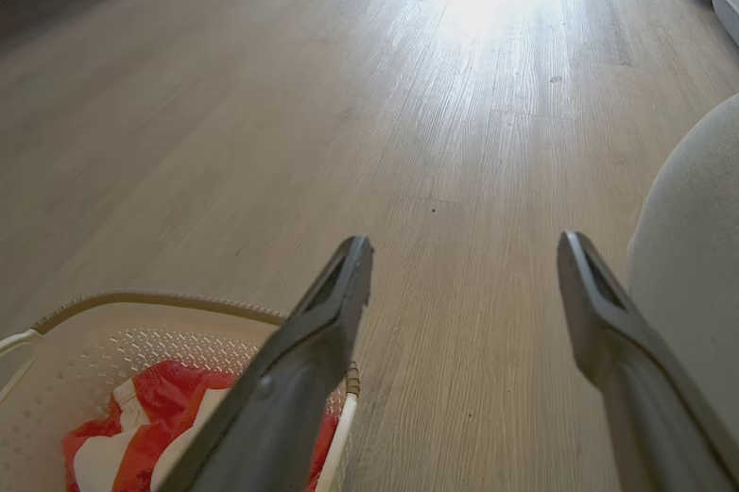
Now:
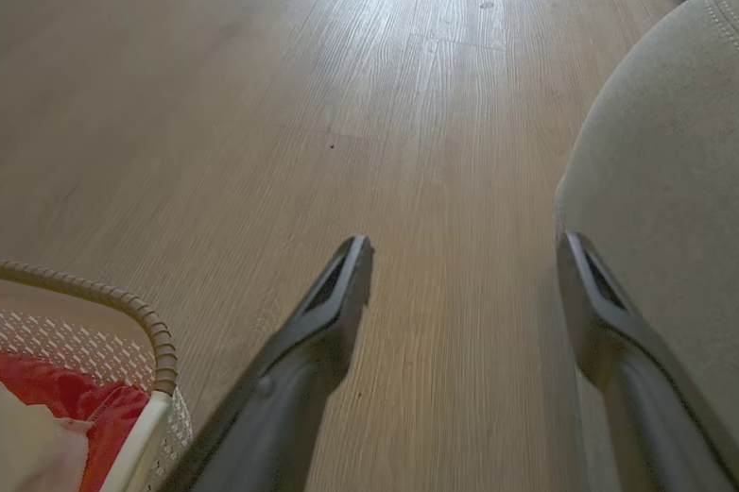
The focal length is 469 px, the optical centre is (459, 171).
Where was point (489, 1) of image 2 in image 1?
[558, 75]
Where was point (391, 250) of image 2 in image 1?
[487, 297]
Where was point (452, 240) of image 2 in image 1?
[539, 290]
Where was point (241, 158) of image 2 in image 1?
[363, 221]
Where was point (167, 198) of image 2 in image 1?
[310, 255]
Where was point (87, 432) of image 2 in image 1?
hidden
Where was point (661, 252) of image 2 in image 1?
[714, 298]
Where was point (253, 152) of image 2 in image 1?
[372, 216]
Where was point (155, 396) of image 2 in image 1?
[348, 396]
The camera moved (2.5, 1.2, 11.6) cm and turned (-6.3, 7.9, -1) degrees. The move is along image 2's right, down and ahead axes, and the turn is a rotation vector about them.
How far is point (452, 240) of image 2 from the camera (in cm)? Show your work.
In image 1: (539, 290)
Lens distortion: small
With the camera's turn undone = (539, 290) rotated by (6.3, -7.9, 1) degrees = (471, 236)
Parallax in x = 471 - 452 = 19 px
Pixels from centre = 471 - 459 = 12 px
Depth = (focal length · move right - pixels from centre · move ahead) / parallax = (469 · 2.5 - 12 · 11.6) / 19 = (1172.5 - 139.2) / 19 = 1033.3 / 19 = 54.4 cm
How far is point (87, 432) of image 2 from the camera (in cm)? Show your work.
In image 1: hidden, so can't triangulate
Depth ≈ 28.8 cm
